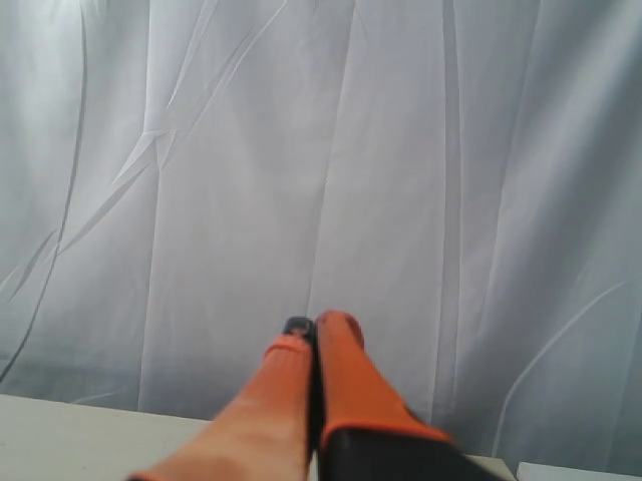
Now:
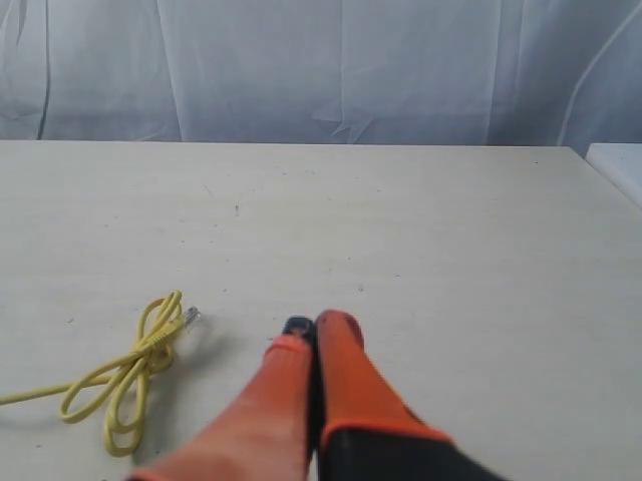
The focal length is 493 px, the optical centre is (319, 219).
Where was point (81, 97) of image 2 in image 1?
[54, 350]
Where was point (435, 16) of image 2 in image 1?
[385, 325]
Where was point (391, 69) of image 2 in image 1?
hidden
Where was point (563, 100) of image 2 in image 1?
[495, 410]
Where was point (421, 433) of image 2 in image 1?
on the gripper
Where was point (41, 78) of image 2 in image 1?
[22, 329]
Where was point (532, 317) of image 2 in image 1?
out of view
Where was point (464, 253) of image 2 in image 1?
out of view
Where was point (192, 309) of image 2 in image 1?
out of view
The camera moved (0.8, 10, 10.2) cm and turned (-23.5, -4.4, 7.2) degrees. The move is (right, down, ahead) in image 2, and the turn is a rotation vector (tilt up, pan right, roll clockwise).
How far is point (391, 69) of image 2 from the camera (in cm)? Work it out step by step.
In image 1: hidden, so can't triangulate
Estimated depth: about 70.7 cm
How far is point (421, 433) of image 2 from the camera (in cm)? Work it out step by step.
In image 1: it moves with the camera, so can't triangulate
Estimated depth: about 7.1 cm
